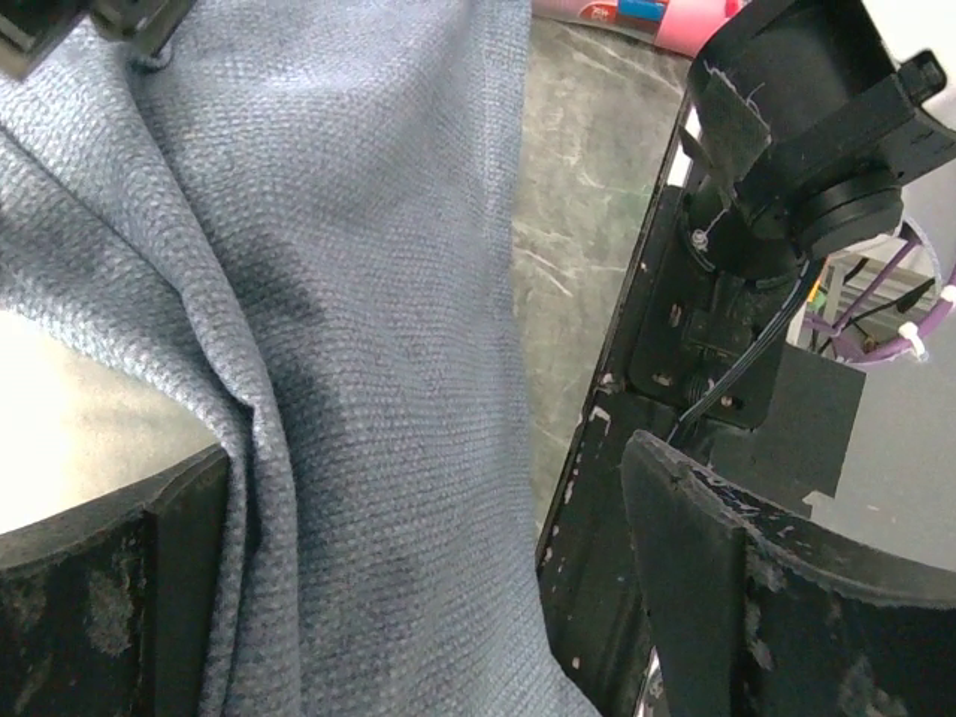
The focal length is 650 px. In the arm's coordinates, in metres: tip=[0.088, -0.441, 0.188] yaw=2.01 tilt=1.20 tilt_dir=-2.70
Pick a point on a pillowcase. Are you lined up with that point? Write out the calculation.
Pillowcase: at (353, 299)
Where the gripper would land if lowered vertically: (460, 508)
Gap right in the image ~ -0.027 m
Gap up in the image ~ 0.038 m
Image right, in the arm's axes = (cos(yaw), sin(yaw)) = (cos(2.01), sin(2.01)) = (-0.425, 0.905)
Image up, in the arm's axes = (-sin(yaw), cos(yaw)) = (-0.905, -0.425)
Move = gap right * image right + gap up * image up = -0.027 * (-0.425, 0.905) + 0.038 * (-0.905, -0.425) = (-0.023, -0.041) m
New position = tip + move = (0.088, -0.441) + (-0.023, -0.041) = (0.065, -0.482) m
Distance to move = sqrt((-0.023)**2 + (-0.041)**2) = 0.047 m
Lined up (within 0.02 m)? 0.047 >= 0.02, so no
